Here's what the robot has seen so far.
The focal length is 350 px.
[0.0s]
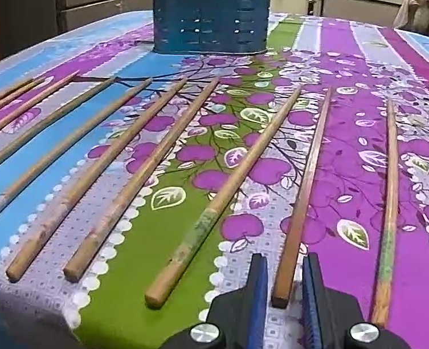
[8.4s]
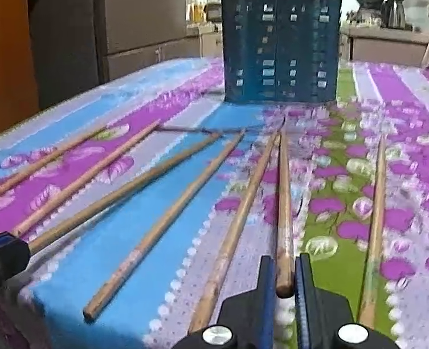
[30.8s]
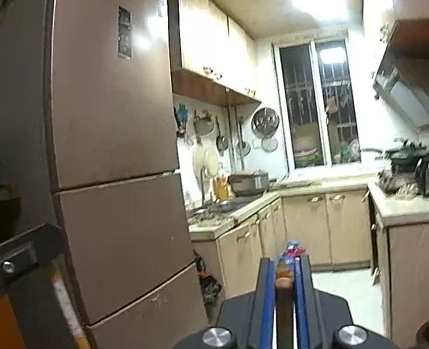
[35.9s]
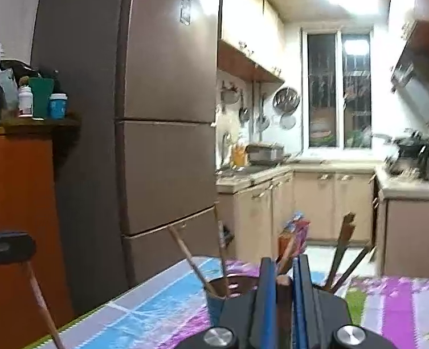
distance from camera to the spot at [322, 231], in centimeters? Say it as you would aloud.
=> Three hundred eighteen centimetres
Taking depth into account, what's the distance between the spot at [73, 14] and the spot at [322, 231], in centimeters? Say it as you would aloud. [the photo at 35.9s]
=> Two hundred eighty-one centimetres
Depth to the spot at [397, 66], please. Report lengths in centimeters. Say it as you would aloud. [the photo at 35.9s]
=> Two hundred forty-one centimetres
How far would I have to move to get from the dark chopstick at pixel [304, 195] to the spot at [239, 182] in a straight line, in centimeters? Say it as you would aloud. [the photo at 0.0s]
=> Three centimetres
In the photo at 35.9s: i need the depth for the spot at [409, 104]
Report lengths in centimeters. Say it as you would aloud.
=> Three hundred nine centimetres
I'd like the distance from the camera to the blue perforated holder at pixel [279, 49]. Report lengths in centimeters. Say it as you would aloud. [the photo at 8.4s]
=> Forty centimetres
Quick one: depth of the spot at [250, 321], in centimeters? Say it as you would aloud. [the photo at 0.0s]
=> Nine centimetres
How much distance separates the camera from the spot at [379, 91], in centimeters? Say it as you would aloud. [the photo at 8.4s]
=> Forty-nine centimetres
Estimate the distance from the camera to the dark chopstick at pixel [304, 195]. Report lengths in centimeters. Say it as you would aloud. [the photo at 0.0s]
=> Seventeen centimetres
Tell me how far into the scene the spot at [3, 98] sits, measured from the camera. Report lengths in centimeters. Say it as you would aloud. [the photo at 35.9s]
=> Ninety-two centimetres
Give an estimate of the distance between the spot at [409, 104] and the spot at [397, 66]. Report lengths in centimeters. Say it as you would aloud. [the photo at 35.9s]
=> Eighty-six centimetres
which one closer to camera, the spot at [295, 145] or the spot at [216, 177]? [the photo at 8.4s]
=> The spot at [216, 177]
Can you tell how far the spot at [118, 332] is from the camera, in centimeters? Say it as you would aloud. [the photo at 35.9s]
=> Fifty-five centimetres
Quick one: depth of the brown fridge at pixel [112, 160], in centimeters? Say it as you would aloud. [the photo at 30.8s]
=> Ninety-nine centimetres
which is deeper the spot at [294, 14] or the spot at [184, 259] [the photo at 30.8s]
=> The spot at [294, 14]
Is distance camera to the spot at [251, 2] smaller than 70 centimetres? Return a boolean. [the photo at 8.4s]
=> True
